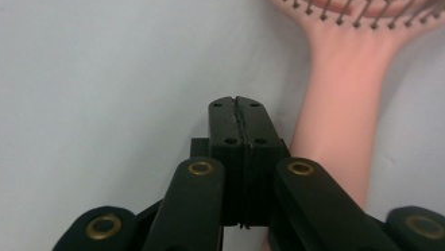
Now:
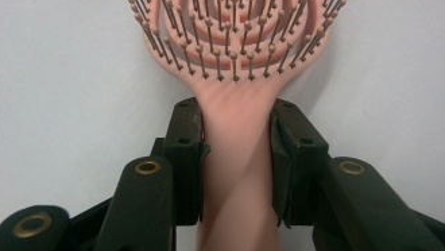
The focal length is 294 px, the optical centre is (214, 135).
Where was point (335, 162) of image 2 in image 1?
on the gripper
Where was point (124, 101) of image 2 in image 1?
[225, 17]
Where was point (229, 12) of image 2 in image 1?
out of view
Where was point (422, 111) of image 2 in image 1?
out of view
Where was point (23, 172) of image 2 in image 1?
[117, 96]
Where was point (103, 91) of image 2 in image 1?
[198, 6]
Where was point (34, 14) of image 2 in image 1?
out of view
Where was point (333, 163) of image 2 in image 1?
on the gripper
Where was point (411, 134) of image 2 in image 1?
out of view
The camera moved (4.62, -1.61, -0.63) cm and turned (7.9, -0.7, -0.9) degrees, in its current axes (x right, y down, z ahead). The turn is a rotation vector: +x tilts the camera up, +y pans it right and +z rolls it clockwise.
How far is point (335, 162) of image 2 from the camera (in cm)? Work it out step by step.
Same point in image 1: it moves with the camera, so can't triangulate
Estimated depth ≈ 7.7 cm
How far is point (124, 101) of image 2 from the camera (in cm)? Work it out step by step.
Same point in image 1: (225, 17)
Lens distortion: small
Without the rotation = (225, 17) rotated by (-7.9, 0.7, 0.9) degrees = (230, 62)
Parallax in x = 230 − 124 = 106 px
Pixels from centre = 230 − 214 = 16 px
Depth = (focal length × move right − pixels from centre × move ahead) ÷ parallax = (294 × 4.62 − 16 × (-0.63)) ÷ 106 = (1358.28 − (-10.08)) ÷ 106 = 1368.36 ÷ 106 = 12.9 cm
